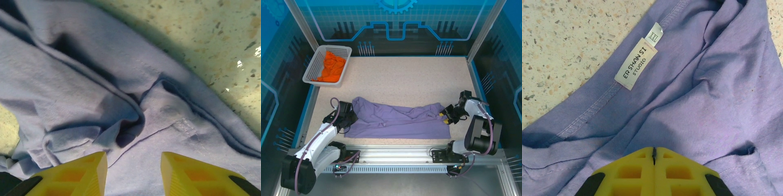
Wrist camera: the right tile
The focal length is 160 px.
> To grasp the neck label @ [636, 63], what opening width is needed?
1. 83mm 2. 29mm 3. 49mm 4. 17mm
4
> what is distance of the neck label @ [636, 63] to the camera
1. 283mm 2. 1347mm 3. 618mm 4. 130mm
4
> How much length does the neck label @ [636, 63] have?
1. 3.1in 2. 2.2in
2
